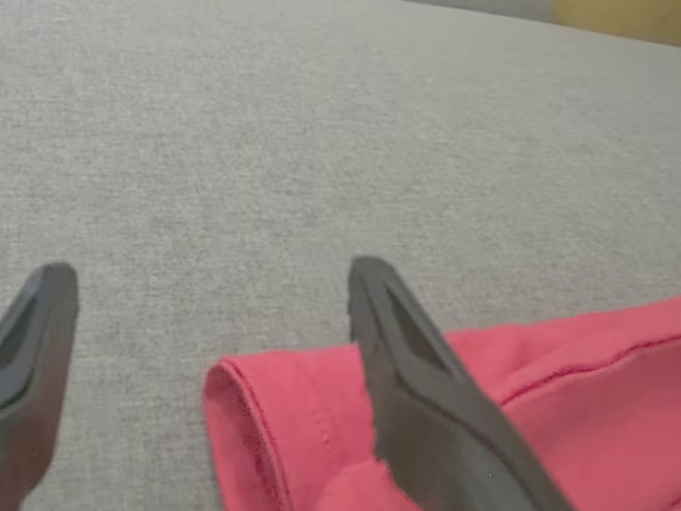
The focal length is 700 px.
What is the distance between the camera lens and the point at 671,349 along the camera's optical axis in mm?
211

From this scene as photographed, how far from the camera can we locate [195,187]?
0.228 metres

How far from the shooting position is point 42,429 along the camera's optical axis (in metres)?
0.080

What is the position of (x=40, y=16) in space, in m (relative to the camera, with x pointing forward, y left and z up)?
(0.276, 0.126, 0.101)

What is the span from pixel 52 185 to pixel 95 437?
8.6 centimetres

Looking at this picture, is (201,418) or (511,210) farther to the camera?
(511,210)

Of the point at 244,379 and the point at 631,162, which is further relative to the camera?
the point at 631,162

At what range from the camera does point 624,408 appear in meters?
0.205

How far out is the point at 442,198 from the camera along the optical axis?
0.893ft

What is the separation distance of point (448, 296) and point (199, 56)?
0.147m

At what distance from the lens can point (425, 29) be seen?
0.409m

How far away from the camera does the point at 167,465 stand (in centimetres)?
16.1

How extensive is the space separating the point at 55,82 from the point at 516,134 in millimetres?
203

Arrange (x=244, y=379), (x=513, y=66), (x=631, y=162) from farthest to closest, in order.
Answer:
(x=513, y=66) > (x=631, y=162) > (x=244, y=379)

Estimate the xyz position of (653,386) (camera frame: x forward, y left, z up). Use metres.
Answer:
(0.211, -0.084, -0.036)

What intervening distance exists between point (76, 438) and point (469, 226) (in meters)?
0.162

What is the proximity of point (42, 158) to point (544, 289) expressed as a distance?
6.86 inches

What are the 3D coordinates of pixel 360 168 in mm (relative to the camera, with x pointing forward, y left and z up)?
(268, -7, 33)

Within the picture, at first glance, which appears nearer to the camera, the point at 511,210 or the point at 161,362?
the point at 161,362

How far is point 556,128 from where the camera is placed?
35.2 cm

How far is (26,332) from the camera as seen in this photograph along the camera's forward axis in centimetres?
8.6

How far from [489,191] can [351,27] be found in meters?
0.140

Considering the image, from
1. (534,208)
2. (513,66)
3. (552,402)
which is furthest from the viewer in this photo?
(513,66)
